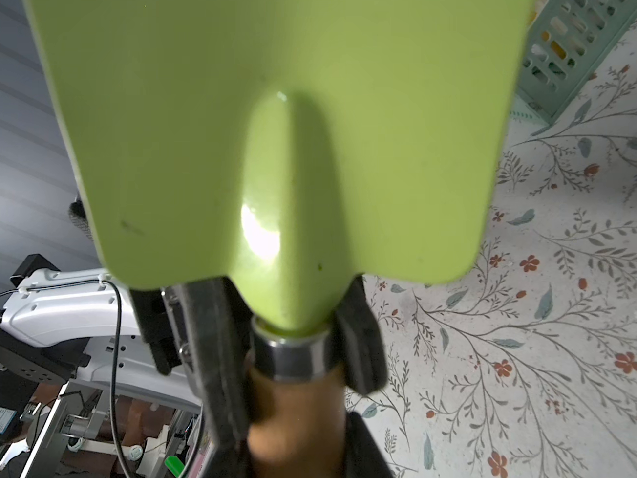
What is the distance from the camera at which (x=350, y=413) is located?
0.295 ft

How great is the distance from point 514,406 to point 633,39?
1.119ft

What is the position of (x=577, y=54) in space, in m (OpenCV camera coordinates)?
(0.259, -0.172, 0.346)

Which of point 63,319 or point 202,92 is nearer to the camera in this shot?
point 202,92

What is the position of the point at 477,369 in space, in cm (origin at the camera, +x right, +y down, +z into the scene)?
(15.5, 12.0, 33.4)

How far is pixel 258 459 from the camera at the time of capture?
7.0cm

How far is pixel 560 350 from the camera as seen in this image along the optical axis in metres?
0.28

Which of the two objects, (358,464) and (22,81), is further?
(22,81)

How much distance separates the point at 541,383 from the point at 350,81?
1.057 ft

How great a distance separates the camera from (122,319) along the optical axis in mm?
336

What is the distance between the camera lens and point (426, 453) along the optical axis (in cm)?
34.4

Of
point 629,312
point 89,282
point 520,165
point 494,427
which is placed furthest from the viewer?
point 520,165

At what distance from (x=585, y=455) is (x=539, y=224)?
0.607ft

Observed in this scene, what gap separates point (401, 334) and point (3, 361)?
0.48m

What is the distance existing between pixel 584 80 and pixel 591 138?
7.1 cm

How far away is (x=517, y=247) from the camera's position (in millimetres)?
348

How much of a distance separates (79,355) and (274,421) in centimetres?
45.2

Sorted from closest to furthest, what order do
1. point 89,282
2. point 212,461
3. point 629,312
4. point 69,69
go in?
point 69,69 < point 212,461 < point 629,312 < point 89,282

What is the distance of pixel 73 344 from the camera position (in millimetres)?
387

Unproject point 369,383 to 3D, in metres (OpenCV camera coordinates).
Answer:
(0.010, 0.027, 0.067)

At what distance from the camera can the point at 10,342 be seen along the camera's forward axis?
0.34m

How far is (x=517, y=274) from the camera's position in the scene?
1.104ft
